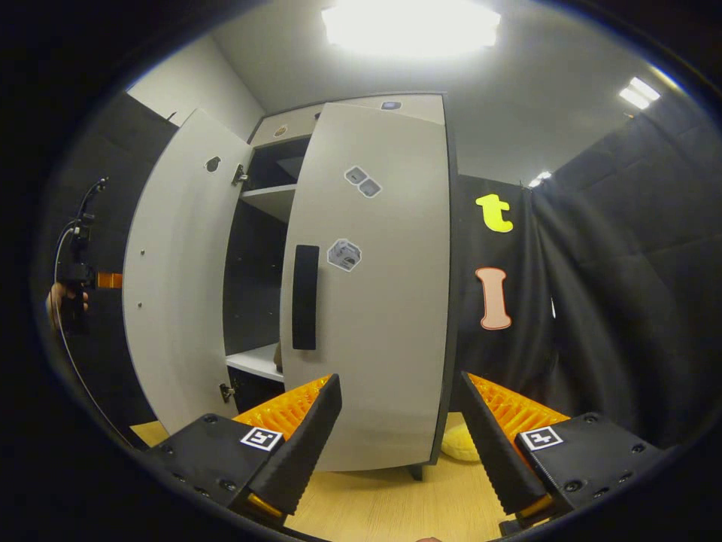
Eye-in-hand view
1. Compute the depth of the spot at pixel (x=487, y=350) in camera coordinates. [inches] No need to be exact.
36
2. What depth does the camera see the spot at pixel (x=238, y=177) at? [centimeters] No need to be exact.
51
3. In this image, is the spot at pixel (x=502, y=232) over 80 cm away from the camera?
Yes.
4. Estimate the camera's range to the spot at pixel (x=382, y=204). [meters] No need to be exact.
0.37
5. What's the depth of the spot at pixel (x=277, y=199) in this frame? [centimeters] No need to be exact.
57
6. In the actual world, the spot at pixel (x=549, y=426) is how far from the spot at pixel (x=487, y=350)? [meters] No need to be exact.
1.04
